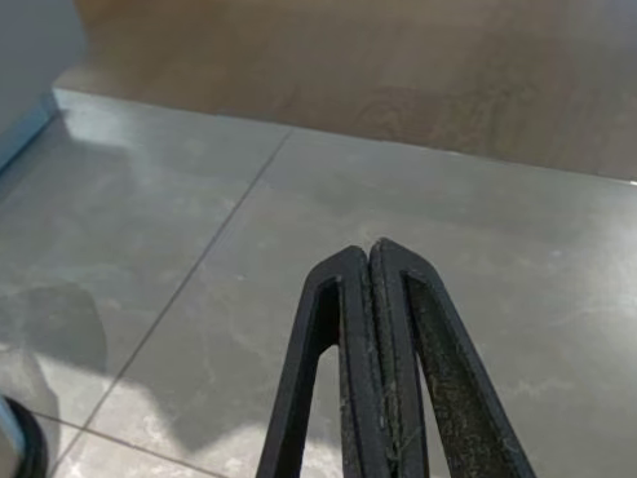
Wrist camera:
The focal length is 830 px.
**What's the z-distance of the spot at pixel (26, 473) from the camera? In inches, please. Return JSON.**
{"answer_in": 34.5}

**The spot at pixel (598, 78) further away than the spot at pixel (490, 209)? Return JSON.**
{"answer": true}

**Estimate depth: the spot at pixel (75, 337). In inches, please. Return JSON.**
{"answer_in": 40.8}

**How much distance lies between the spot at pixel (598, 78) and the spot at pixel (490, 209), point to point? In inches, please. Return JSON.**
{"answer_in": 13.3}

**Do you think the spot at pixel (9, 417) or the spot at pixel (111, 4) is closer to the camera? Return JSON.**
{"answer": "spot at pixel (9, 417)"}

